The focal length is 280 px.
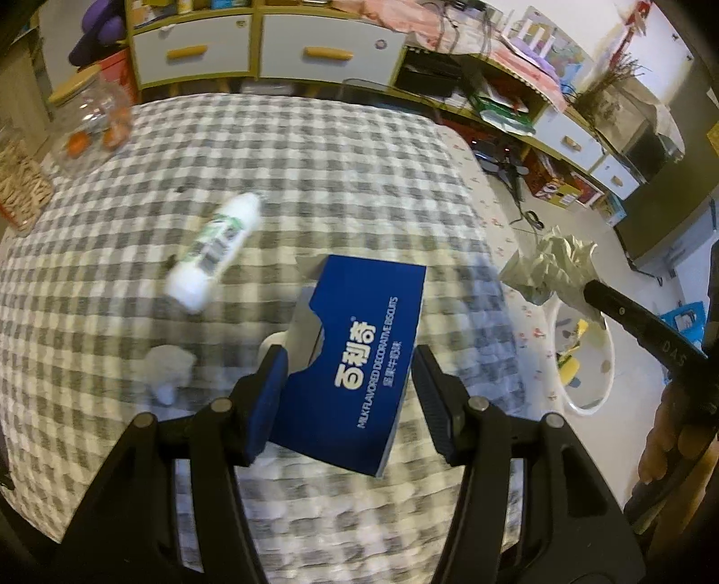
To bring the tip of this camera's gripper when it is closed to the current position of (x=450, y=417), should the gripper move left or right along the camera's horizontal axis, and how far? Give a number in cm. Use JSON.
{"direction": "right", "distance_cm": 2.9}

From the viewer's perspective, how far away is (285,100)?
332mm

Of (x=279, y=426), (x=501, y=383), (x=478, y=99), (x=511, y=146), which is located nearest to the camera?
(x=279, y=426)

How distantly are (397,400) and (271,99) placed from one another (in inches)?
15.95

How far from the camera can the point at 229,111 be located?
0.296 metres

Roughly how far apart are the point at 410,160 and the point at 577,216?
49.46 inches

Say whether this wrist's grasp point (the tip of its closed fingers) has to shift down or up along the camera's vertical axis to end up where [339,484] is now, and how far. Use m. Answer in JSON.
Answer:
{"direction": "down", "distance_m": 0.108}

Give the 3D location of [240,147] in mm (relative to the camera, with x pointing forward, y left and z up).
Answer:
(272, 123, 154)

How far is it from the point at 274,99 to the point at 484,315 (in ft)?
1.280

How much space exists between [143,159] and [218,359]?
0.844 ft

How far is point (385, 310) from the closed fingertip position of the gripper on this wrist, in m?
0.032

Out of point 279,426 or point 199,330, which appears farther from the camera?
point 199,330

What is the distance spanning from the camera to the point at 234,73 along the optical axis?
0.550 m

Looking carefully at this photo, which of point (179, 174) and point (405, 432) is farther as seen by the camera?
point (179, 174)

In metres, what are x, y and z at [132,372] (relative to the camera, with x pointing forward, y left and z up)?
(0.153, 0.162, -0.068)

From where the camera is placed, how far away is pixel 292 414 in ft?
0.318

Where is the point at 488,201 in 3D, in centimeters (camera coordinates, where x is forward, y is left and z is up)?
(32.9, -18.9, 10.9)

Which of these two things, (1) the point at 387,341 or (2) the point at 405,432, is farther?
(2) the point at 405,432

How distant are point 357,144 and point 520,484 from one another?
415 mm

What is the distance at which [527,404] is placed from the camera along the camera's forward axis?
0.212 m

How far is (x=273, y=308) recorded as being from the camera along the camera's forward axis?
8.13 inches

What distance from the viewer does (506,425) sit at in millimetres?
61

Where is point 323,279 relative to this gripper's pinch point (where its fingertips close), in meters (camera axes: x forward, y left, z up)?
(0.001, 0.011, 0.036)

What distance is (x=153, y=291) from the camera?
0.601 feet

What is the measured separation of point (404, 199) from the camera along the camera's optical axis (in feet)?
0.933

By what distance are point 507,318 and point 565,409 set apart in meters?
0.161

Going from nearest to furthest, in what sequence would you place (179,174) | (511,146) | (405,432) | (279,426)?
1. (279,426)
2. (405,432)
3. (179,174)
4. (511,146)
